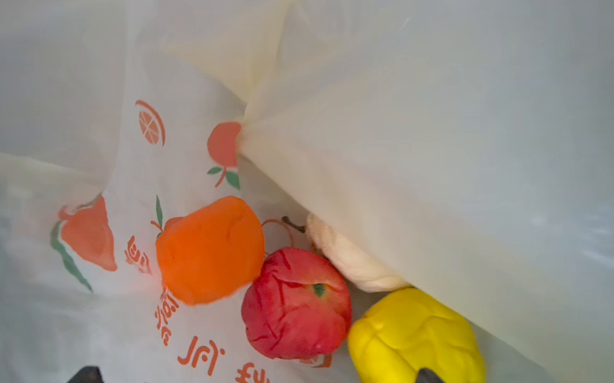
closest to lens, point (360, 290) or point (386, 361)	point (386, 361)
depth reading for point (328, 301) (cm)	20.5
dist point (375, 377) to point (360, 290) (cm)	4.9
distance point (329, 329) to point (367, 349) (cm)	2.1
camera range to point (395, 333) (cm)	19.5
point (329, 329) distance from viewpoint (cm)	20.1
